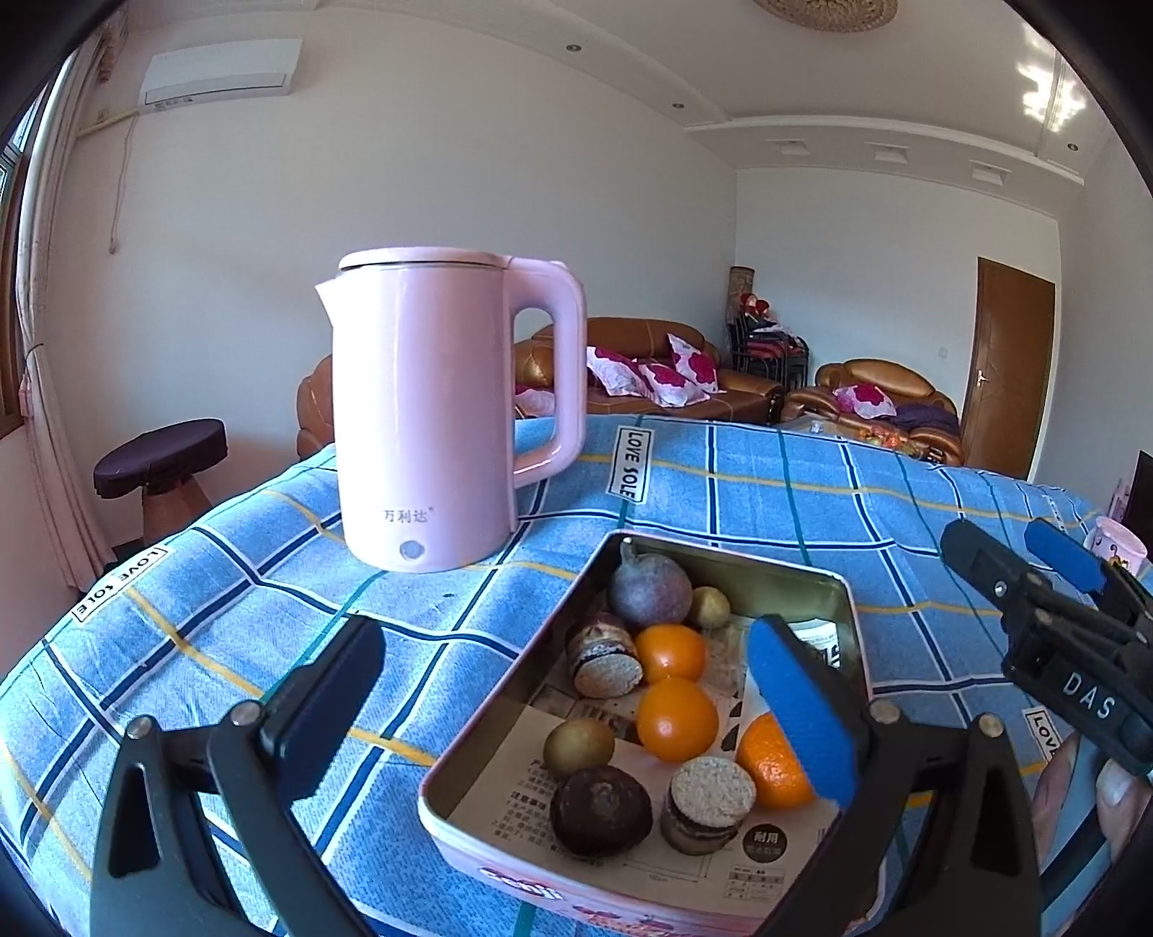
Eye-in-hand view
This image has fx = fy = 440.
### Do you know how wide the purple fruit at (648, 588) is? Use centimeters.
4.6cm

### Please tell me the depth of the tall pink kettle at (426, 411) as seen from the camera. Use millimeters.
262mm

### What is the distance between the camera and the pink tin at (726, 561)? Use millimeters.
245mm

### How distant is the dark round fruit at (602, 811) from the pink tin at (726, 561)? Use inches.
6.4in

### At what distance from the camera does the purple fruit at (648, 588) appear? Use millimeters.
222mm

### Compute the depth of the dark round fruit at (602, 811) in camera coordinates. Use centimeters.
12.2cm

